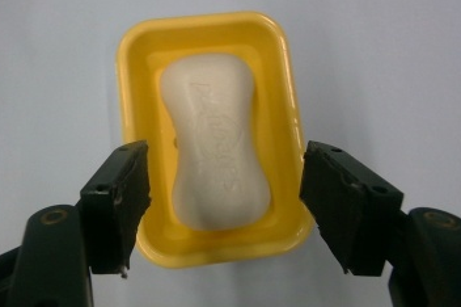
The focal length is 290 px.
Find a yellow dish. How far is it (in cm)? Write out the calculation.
Position in the image: (212, 32)
Opposite edges: (196, 16), (229, 259)
Size in the image = √((229 - 196)² + (259 - 16)²) = 245 px
Real size ≈ 12.6 cm
Distance = focal length · real size / size in the image = 290 · 12.6 / 245 = 14.9 cm
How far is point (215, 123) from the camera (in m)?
0.139
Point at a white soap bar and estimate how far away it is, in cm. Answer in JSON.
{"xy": [218, 141], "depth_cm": 13.8}
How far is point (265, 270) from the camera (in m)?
0.174
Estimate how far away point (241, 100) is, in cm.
14.2
